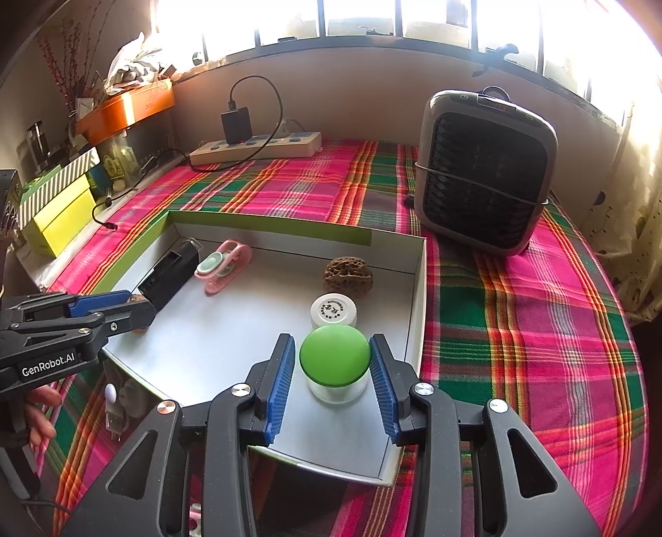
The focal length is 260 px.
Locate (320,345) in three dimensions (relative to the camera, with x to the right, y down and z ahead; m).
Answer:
(-0.004, 0.032, 0.114)

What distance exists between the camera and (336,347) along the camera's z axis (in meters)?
0.113

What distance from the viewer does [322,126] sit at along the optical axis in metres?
0.438

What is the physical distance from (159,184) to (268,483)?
0.494 metres

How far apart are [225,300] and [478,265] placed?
20.6 centimetres

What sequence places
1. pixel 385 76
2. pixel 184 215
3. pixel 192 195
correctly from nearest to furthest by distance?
pixel 184 215 < pixel 192 195 < pixel 385 76

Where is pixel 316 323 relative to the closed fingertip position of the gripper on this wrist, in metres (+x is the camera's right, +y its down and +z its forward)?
(-0.008, -0.011, 0.009)

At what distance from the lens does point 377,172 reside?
1.067 feet

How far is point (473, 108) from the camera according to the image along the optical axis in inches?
5.19

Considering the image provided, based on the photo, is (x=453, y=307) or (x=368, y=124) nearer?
(x=453, y=307)

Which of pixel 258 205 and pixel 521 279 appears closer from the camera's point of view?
pixel 521 279

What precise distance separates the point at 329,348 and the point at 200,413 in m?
0.064

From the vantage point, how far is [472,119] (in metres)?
0.136

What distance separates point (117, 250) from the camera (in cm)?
24.2

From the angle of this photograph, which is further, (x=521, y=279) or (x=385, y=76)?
(x=385, y=76)

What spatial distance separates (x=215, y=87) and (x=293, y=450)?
628 millimetres

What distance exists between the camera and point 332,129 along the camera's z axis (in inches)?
17.25

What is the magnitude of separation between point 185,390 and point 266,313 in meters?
0.077

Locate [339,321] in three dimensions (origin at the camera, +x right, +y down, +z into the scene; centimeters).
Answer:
(0.6, 2.5, 13.8)

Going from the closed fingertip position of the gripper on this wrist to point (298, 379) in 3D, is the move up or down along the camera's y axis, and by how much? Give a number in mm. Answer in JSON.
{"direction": "down", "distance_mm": 21}

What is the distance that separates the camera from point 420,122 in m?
0.385

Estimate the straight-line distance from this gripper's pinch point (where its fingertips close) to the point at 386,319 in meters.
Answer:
0.048

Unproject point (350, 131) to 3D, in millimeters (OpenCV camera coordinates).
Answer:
(41, -281, 434)

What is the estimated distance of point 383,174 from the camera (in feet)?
1.050

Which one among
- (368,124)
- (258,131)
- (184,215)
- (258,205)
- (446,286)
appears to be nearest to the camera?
(446,286)

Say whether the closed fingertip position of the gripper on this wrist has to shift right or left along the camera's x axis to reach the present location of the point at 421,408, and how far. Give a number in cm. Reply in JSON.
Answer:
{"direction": "right", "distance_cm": 2.9}

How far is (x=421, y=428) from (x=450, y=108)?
198 millimetres
